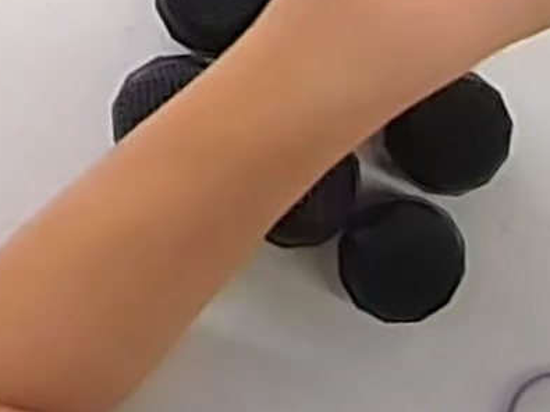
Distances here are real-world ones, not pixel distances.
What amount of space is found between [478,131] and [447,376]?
0.115 m

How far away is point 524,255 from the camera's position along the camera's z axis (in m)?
0.430

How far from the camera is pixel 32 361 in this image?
0.329 metres

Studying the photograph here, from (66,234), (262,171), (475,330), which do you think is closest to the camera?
(262,171)

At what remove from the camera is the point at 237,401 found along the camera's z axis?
434mm

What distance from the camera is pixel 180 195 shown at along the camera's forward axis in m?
0.295

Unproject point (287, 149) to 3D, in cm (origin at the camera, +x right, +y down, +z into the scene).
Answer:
(0.4, -1.5, 27.5)

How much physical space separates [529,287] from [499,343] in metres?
0.027

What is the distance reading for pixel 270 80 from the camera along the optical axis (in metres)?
0.271

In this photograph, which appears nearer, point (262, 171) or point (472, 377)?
point (262, 171)

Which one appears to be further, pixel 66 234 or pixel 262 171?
pixel 66 234

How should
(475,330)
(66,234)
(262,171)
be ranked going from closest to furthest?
(262,171) < (66,234) < (475,330)

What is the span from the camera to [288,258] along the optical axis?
1.405 feet

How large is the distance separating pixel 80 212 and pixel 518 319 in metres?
0.206

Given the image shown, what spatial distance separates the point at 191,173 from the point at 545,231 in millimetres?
196

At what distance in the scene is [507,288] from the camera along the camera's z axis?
43.0 cm

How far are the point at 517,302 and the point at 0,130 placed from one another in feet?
0.738

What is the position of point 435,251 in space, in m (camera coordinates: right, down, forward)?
(0.062, 0.018, 0.394)

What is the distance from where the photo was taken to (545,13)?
252 millimetres

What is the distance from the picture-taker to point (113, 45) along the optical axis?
0.429 m

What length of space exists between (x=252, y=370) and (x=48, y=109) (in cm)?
13.6

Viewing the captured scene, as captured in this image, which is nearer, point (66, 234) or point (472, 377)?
point (66, 234)

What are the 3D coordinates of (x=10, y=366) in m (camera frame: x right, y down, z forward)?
(-0.081, 0.050, 0.335)
